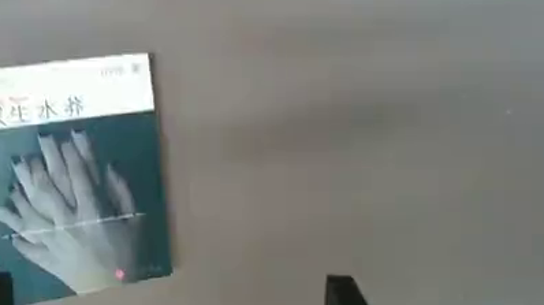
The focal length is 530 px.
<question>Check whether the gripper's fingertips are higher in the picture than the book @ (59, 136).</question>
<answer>no</answer>
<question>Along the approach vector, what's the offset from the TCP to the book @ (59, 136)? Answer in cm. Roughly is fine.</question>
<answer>30</answer>
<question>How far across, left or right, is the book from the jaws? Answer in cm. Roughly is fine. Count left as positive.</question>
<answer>12</answer>
